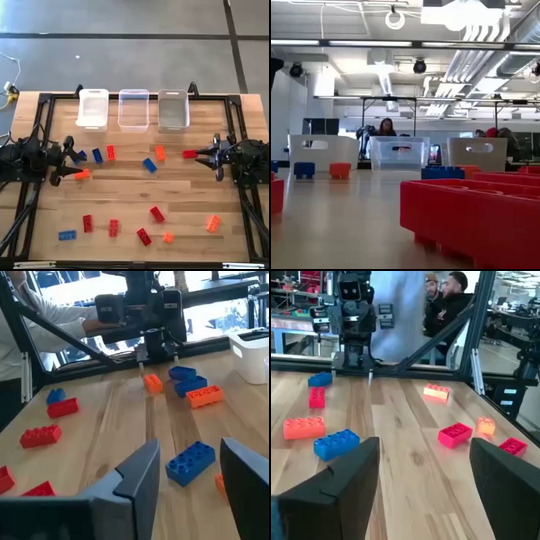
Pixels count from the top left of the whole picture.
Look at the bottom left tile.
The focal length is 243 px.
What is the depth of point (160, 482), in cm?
31.5
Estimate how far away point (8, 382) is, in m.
0.75
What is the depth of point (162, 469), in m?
0.34
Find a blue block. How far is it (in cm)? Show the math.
Pixel: (189, 461)
Opposite edges: (170, 479), (210, 446)
Size in the image = sqrt((210 - 170)^2 + (479 - 446)^2) = 52 px
Real size ≈ 6.9 cm
Depth = focal length * real size / size in the image = 243 * 6.9 / 52 = 32.2 cm
